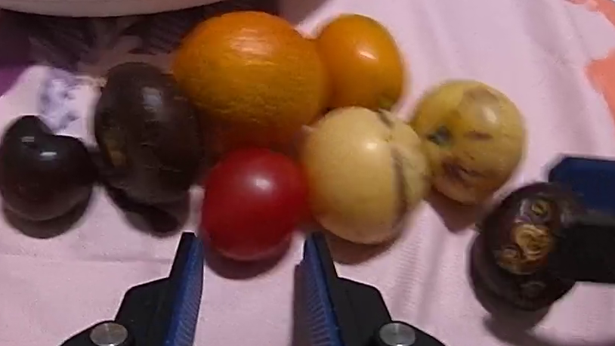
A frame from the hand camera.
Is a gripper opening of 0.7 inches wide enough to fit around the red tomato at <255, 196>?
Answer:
No
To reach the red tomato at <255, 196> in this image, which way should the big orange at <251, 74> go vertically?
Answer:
down
